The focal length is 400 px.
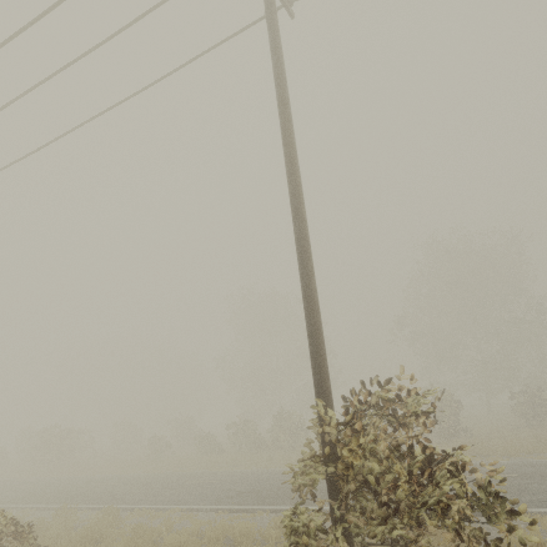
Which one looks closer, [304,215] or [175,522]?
[304,215]

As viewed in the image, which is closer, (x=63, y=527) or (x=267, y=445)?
(x=63, y=527)

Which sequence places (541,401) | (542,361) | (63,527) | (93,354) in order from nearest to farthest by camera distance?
(63,527)
(541,401)
(542,361)
(93,354)

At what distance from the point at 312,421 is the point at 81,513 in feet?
45.1

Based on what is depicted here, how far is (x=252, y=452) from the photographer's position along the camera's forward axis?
85.2 feet

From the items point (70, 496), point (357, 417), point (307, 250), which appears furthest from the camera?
point (70, 496)

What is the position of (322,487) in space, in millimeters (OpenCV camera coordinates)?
(1775, 7792, 13536)

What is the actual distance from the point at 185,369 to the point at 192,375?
232 cm

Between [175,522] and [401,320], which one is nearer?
[175,522]

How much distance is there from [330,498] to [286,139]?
19.3ft

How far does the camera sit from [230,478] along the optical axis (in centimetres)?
1711

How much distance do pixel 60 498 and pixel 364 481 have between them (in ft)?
57.3

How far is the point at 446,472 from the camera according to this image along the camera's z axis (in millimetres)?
4635

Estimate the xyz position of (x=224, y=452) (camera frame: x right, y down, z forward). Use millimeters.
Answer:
(-3577, 13117, 27464)

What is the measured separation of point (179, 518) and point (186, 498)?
2.28m
